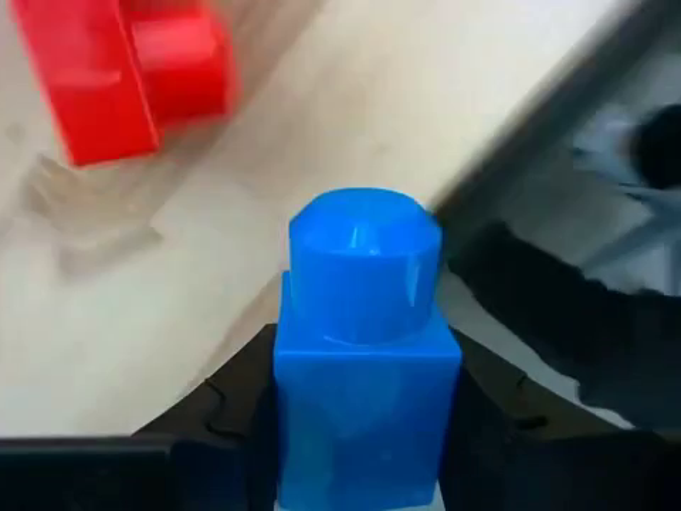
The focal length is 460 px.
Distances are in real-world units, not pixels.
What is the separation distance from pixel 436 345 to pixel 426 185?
72mm

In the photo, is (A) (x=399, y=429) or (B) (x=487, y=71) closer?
(A) (x=399, y=429)

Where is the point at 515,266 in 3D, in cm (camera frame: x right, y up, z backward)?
(5.9, -0.4, -16.0)

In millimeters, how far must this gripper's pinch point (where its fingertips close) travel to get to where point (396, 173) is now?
55

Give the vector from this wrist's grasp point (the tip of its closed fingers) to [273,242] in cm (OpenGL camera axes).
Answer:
(-2.2, 2.4, -3.0)

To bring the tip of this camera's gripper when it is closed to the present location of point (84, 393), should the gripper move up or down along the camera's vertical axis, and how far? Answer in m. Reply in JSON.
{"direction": "down", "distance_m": 0.028}

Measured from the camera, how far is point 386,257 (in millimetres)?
72

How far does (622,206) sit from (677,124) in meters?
0.028

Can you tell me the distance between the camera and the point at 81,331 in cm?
14.1

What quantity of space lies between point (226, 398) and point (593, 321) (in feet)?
0.510

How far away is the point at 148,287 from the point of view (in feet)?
0.456

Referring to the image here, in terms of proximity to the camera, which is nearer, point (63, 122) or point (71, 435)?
point (63, 122)

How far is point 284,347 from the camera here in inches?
2.94

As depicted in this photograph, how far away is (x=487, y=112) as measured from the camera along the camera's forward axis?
0.444 ft

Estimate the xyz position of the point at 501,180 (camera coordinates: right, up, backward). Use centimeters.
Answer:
(4.9, 2.3, -14.5)

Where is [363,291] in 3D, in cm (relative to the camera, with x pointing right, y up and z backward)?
(0.4, -0.6, -7.3)

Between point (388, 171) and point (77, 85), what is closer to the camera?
point (77, 85)

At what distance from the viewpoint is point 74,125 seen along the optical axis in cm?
8.6

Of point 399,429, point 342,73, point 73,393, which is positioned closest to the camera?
point 399,429

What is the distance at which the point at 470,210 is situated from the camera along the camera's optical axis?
5.80 inches

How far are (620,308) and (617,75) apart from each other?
0.277ft

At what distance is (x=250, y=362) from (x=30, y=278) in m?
0.093

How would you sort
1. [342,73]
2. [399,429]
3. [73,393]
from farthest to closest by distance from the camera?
[73,393], [342,73], [399,429]

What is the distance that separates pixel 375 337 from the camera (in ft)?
0.250

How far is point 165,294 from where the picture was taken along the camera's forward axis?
0.462 ft

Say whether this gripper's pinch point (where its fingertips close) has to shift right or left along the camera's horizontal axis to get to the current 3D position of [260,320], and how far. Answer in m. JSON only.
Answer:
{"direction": "left", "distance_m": 0.028}

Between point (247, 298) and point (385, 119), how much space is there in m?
0.069
